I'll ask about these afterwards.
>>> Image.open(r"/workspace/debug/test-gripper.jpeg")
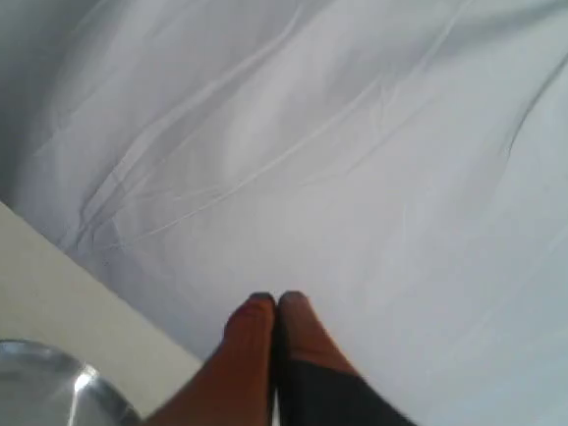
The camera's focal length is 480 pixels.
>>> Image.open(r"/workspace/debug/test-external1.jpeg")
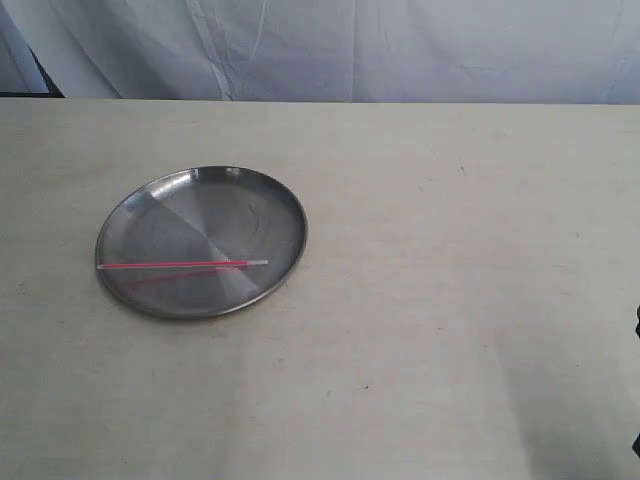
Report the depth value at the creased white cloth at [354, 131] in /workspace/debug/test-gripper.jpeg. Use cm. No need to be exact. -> Approximately 85 cm
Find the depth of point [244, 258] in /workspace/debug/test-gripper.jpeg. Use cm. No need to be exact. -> Approximately 88 cm
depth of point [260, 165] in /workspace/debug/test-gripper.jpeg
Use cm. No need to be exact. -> Approximately 85 cm
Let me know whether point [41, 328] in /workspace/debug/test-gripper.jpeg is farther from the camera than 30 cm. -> Yep
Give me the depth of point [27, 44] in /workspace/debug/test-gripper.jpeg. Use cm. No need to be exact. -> Approximately 74 cm
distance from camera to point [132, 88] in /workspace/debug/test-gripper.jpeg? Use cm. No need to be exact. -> Approximately 78 cm
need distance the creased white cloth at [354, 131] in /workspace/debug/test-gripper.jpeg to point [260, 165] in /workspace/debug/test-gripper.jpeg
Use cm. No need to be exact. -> Approximately 18 cm
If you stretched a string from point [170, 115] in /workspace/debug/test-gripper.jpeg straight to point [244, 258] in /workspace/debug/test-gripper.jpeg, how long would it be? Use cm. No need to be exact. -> Approximately 29 cm
